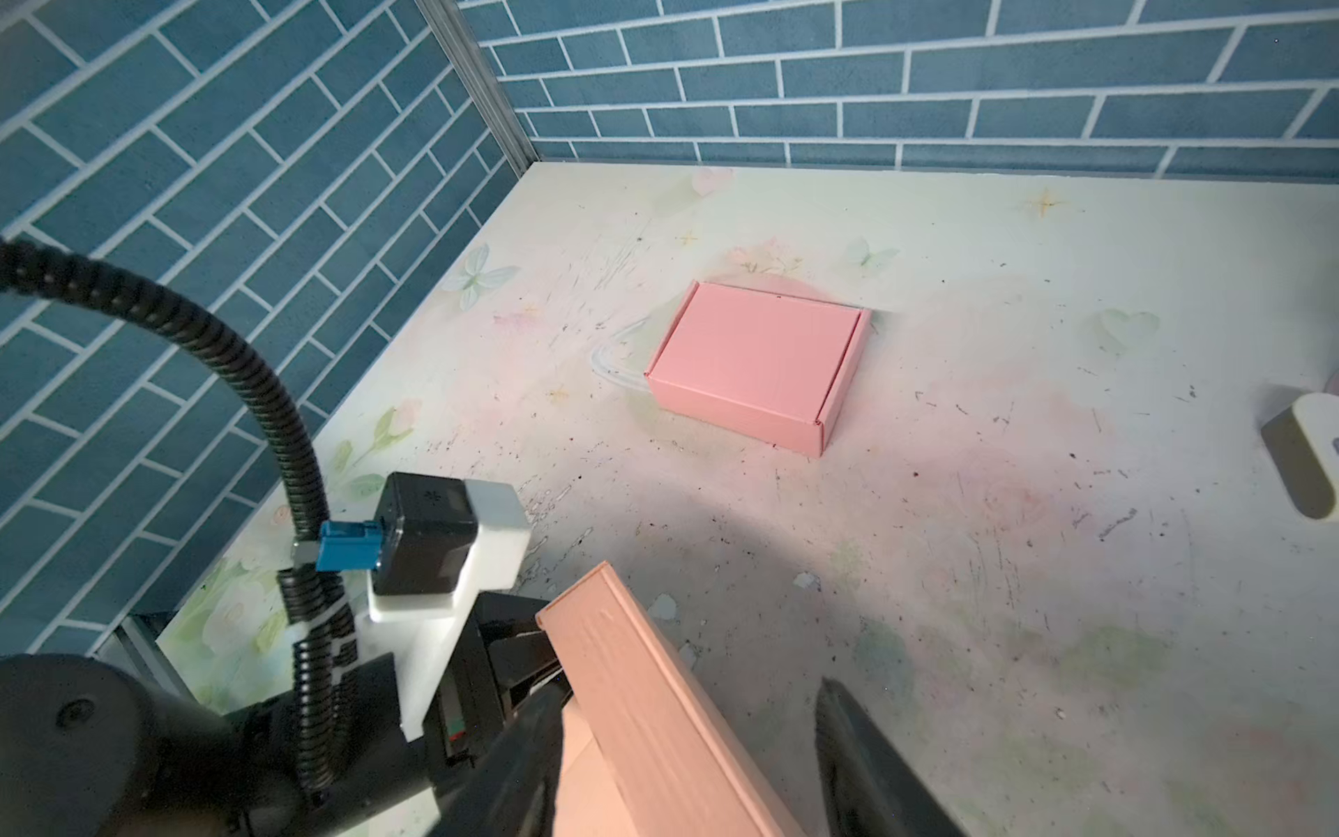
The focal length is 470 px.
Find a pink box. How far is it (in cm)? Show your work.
Position in the image: (755, 358)
Edges: (670, 328), (848, 386)
Size in pixels = √((848 - 670)² + (386 - 328)²) = 187 px
Real size ≈ 15.6 cm
Depth = focal length × real size / size in pixels = 470 × 15.6 / 187 = 39.2 cm
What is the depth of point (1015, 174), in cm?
43.8
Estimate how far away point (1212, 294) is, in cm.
33.5
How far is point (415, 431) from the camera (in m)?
0.511
